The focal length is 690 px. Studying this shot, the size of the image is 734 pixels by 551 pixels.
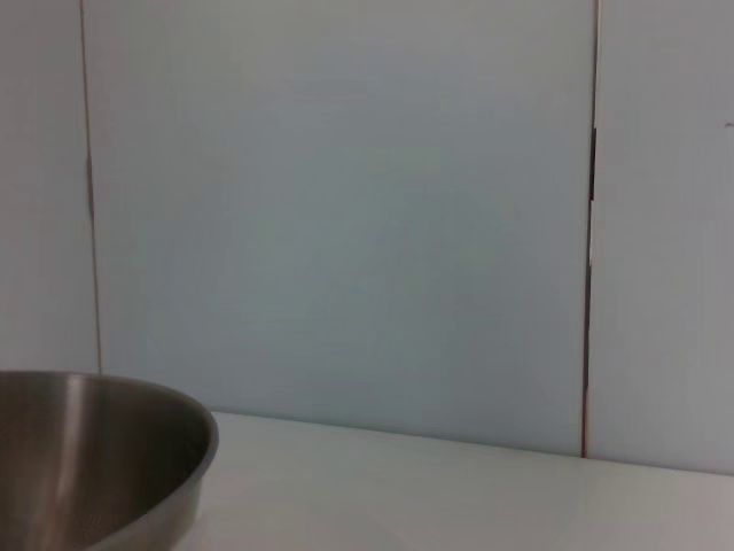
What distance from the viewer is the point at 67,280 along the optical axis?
23.34 inches

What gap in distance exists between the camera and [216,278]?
54.3cm

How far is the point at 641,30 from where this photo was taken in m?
0.411

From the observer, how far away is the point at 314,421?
53.1cm

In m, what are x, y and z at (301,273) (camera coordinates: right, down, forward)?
(-0.055, -0.002, 0.516)

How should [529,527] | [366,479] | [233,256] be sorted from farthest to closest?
[233,256] > [366,479] > [529,527]

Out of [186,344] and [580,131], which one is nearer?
[580,131]

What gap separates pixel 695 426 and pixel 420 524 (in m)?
0.191

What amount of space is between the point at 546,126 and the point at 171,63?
0.285 meters

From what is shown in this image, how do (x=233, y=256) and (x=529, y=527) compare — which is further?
(x=233, y=256)

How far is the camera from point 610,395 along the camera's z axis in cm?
44.9

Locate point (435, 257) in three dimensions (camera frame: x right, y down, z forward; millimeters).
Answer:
(42, -13, 477)

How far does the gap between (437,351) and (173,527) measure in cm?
31.3

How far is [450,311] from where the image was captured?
0.479 meters

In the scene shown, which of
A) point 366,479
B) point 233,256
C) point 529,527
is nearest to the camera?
point 529,527

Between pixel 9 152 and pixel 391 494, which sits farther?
pixel 9 152

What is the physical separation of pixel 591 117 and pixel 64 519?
354 mm

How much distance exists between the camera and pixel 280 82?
1.638 feet

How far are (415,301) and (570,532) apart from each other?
186mm

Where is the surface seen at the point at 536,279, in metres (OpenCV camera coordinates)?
(0.106, 0.002, 0.455)

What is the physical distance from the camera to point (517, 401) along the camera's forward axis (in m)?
0.472

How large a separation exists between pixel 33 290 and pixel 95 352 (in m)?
0.073

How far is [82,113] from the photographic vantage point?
0.567 meters
